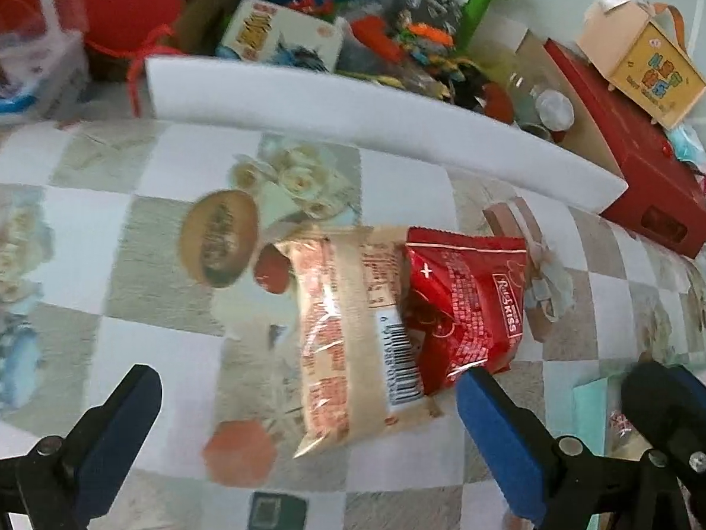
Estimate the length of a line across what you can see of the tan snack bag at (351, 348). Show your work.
Actual size ≈ 8.5 cm
Opposite edges: (329, 231), (368, 437)
Apparent size = sqrt((368 - 329)^2 + (437 - 231)^2) = 210 px
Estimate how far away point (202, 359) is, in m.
0.155
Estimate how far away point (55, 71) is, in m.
0.236
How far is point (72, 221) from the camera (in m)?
0.167
